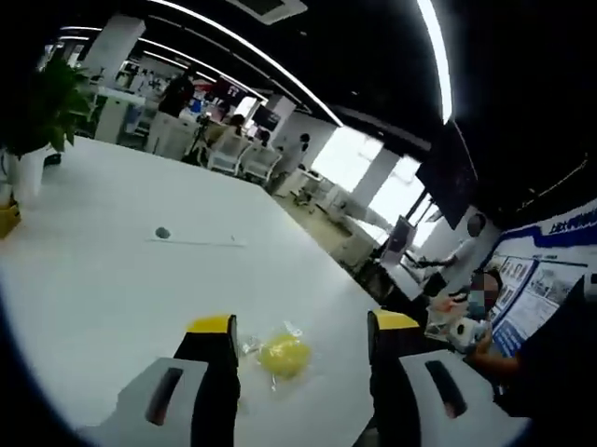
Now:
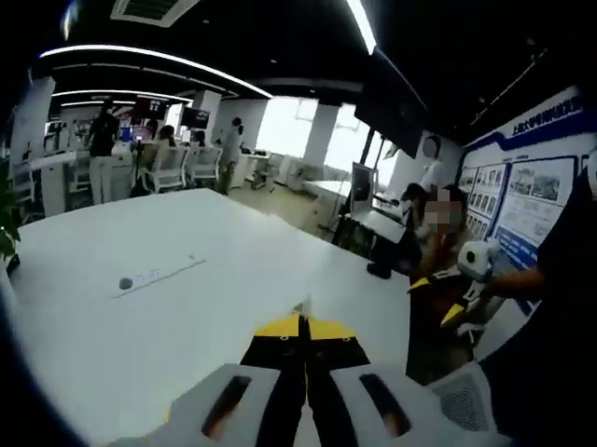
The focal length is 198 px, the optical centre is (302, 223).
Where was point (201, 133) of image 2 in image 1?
[266, 133]
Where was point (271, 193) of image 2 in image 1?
[310, 214]
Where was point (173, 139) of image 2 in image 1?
[240, 128]
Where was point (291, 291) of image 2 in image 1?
[306, 304]
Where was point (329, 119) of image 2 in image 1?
[388, 165]
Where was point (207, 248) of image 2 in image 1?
[245, 237]
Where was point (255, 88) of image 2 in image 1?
[328, 111]
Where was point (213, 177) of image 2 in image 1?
[263, 178]
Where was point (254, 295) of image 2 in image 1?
[273, 294]
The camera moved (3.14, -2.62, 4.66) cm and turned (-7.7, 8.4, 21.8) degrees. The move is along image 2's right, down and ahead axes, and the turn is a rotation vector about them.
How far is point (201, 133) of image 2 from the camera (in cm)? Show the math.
In image 1: (266, 133)
Lens distortion: too large to triangulate
Estimated depth ≈ 269.1 cm
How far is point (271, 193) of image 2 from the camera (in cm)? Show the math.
In image 1: (310, 214)
Lens distortion: small
With the camera's turn undone = (310, 214) rotated by (7.7, -8.4, -21.8) degrees = (272, 191)
Parallax in y = 191 - 193 = -2 px, too small to triangulate
Estimated depth ≈ 457.9 cm
